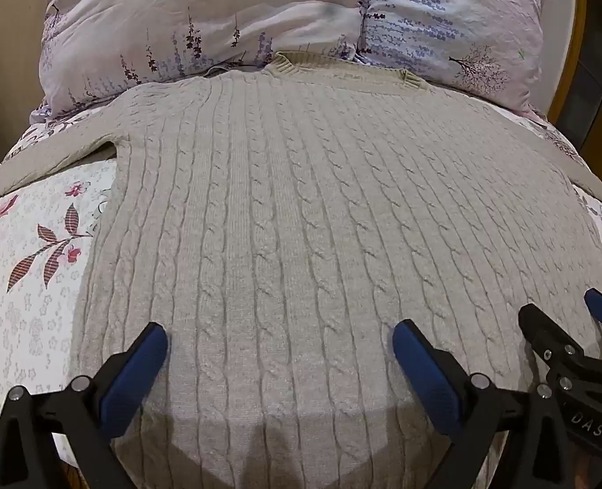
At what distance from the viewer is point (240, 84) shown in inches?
10.45

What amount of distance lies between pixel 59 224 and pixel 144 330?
139mm

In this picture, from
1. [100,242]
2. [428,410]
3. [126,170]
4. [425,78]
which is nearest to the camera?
[428,410]

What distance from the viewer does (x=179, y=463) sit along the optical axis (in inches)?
2.79

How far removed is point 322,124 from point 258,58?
18.4 cm

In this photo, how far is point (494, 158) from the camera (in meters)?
0.213

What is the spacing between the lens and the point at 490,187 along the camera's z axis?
0.590ft

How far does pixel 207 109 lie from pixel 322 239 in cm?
18.0

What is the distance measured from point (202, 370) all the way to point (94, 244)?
10.1 centimetres

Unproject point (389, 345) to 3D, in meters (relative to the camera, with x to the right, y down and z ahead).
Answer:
(0.038, 0.042, 0.106)

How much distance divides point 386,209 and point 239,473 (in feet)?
0.490

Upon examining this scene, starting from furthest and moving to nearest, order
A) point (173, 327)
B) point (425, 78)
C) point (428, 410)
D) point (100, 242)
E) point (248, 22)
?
1. point (425, 78)
2. point (248, 22)
3. point (100, 242)
4. point (173, 327)
5. point (428, 410)

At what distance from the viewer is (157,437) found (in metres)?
0.076

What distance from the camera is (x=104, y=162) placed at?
18.7cm

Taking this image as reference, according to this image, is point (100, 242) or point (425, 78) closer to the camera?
point (100, 242)

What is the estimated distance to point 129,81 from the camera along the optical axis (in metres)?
0.273

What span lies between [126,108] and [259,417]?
0.297 m

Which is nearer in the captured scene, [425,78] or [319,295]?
[319,295]

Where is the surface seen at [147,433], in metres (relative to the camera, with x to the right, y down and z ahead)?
(-0.060, 0.075, 0.076)

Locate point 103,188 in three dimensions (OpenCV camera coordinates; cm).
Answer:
(-15.1, -4.5, 16.5)

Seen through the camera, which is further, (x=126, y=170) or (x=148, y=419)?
(x=126, y=170)

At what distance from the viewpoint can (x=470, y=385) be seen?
0.209 ft

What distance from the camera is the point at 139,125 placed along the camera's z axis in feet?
0.643
